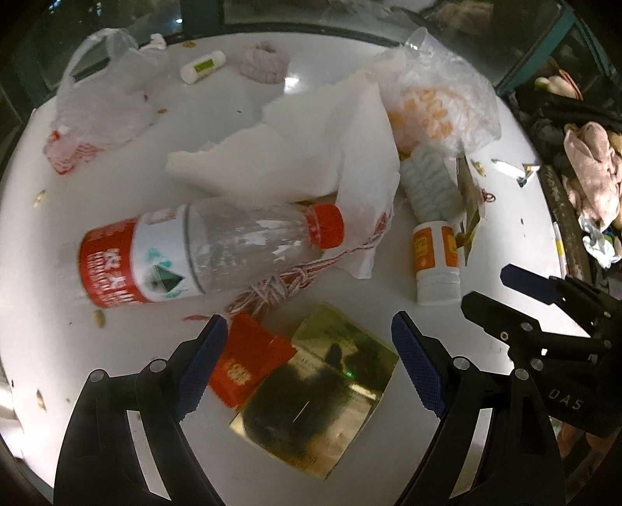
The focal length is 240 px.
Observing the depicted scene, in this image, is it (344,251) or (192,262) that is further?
(344,251)

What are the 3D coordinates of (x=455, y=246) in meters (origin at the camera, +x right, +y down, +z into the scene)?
(0.127, -0.006, 0.179)

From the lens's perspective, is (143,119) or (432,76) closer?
(432,76)

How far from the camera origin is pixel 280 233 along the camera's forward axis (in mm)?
153

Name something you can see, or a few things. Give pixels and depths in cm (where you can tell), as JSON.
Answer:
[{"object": "clear water bottle", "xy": [202, 249]}, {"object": "white round table", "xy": [51, 241]}, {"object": "gold box", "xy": [323, 397], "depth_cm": 13.3}]

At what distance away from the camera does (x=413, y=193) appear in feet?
0.66

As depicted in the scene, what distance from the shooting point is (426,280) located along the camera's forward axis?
7.00 inches

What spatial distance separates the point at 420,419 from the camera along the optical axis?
0.540 ft

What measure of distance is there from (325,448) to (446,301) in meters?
0.14

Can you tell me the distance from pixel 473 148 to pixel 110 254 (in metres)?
0.31

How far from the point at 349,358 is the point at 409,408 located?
95 mm

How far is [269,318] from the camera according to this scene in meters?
0.17

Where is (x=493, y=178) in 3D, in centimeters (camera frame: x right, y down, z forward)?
(28.7, -11.6, 27.8)

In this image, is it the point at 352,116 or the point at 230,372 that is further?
the point at 352,116

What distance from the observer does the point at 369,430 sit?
15.7cm

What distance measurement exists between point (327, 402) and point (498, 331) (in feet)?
0.37

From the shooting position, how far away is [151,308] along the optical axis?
0.16 m

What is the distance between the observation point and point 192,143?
20.7 cm
